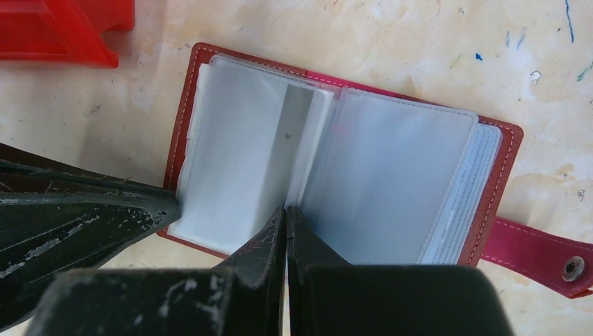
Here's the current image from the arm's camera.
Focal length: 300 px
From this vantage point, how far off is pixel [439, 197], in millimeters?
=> Approximately 134 millimeters
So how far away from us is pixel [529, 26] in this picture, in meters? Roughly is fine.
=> Approximately 0.13 meters
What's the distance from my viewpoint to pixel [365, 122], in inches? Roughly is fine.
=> Approximately 5 inches
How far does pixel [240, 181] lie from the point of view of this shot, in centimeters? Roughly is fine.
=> Approximately 15 centimeters
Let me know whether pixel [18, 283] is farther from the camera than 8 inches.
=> No
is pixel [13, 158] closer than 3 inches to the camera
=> No
